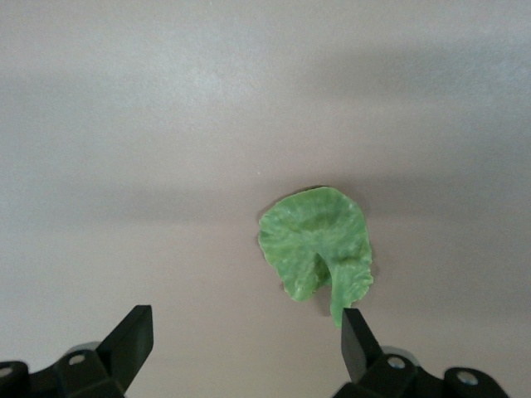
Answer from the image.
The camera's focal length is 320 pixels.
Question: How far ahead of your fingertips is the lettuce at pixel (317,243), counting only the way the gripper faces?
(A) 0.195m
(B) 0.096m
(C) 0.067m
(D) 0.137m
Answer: (D) 0.137m

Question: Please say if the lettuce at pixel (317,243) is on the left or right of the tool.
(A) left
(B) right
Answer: (B) right

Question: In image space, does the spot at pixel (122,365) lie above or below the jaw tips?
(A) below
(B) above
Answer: (A) below

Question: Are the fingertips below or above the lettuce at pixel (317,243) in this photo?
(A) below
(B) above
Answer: (A) below

